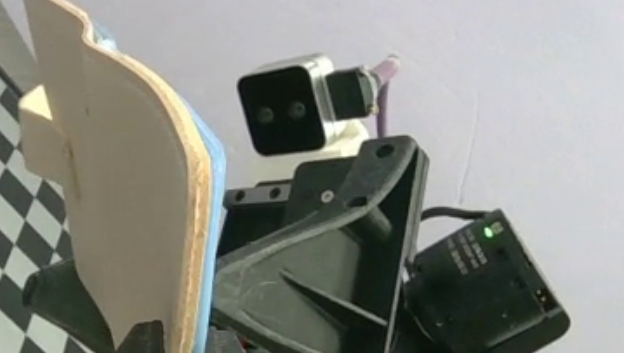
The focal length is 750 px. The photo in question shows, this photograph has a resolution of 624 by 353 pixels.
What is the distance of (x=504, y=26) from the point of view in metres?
0.783

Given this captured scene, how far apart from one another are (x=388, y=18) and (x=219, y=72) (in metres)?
0.181

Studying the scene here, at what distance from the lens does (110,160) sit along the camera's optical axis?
161mm

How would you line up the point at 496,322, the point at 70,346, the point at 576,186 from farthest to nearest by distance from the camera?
the point at 576,186 > the point at 70,346 > the point at 496,322

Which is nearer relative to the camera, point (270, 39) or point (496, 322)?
point (496, 322)

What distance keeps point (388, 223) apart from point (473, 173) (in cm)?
53.5

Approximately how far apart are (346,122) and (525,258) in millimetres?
102

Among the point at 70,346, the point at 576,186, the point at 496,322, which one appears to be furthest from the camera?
the point at 576,186

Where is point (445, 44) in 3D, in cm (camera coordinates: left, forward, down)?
(-12.8, 78.9, -12.9)

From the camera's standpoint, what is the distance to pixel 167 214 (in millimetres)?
133

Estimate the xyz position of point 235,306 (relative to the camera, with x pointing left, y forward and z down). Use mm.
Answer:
(24, 225, 40)

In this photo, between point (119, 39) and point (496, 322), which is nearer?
point (496, 322)

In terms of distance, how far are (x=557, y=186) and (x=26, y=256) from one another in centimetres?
51.9

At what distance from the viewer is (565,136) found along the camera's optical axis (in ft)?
2.581

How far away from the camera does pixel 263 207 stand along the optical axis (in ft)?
1.132

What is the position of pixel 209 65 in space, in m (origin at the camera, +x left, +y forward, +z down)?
(0.113, 0.813, -0.119)

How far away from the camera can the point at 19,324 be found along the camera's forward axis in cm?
49.6

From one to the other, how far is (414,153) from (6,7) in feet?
2.205

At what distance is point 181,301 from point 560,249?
727mm

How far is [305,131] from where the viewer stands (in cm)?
36.3

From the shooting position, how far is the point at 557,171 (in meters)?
0.790

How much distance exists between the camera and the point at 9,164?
59.9 centimetres
